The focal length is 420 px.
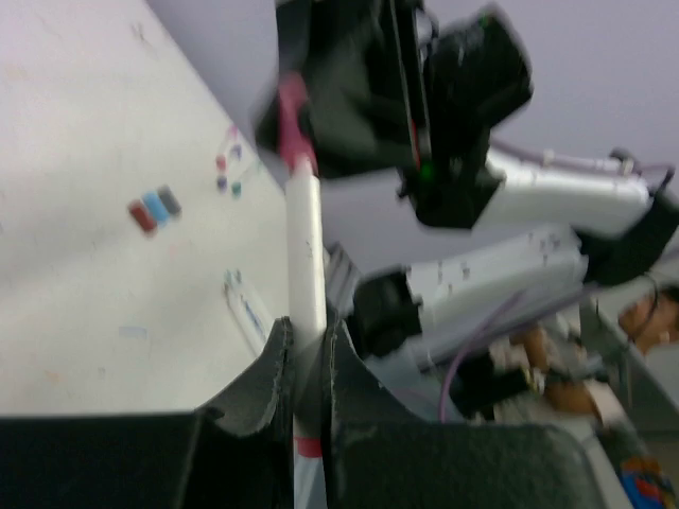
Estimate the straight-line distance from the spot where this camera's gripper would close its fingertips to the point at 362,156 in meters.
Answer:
0.069

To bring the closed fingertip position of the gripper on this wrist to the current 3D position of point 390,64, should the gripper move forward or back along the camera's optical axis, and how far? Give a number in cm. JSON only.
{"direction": "forward", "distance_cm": 4.8}

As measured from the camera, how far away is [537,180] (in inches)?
13.68

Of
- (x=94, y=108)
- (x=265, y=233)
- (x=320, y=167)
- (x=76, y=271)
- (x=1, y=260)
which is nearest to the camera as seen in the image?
(x=320, y=167)

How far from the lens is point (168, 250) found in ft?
1.335

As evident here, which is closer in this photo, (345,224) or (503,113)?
(503,113)

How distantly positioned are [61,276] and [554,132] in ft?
2.191

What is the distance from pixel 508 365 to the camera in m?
0.894

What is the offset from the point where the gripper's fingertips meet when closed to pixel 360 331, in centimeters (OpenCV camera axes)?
(2.5, 6.1, 33.5)

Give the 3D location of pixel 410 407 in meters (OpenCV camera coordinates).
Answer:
(0.109, 0.256, 0.705)

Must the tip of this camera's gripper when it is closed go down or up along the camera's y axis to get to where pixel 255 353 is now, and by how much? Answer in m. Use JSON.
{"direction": "down", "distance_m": 0.077}

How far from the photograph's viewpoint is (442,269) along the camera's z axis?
480 mm

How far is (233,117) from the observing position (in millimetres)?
739

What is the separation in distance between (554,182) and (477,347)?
0.499 meters

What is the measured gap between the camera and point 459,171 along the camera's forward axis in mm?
302

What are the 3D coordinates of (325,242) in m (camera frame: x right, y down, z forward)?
(-0.041, -0.030, 0.811)

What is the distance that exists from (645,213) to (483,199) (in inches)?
7.80

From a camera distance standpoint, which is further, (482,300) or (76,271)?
(482,300)

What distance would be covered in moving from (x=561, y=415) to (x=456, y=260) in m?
1.178

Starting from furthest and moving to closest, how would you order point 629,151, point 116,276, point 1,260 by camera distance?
point 629,151 > point 116,276 > point 1,260

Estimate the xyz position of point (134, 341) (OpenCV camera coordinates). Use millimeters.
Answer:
(-167, 66, 323)

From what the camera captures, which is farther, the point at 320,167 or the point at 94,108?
the point at 94,108

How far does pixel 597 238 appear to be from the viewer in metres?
0.436

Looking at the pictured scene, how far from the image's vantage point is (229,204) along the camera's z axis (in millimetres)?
549

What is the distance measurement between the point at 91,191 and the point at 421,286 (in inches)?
13.44

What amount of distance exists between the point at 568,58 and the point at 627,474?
2.169m

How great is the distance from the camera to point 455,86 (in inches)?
10.42
